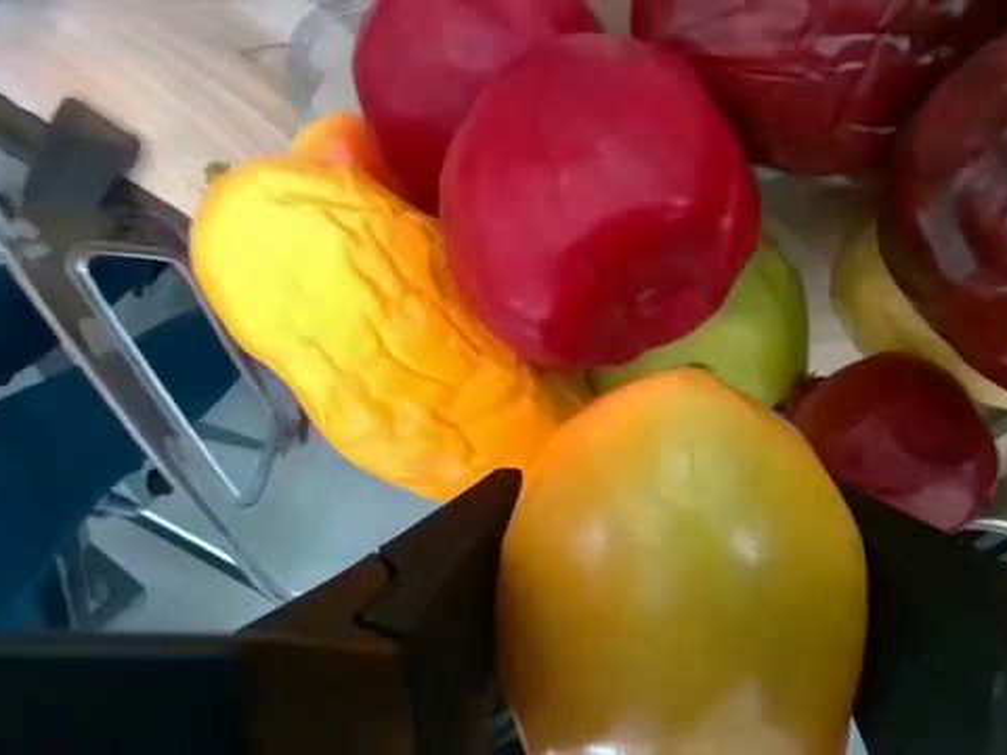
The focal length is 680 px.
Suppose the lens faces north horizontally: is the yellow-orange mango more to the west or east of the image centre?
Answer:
east
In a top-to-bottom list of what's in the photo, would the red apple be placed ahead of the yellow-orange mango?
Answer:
yes
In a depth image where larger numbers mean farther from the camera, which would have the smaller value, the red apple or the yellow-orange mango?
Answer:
the yellow-orange mango
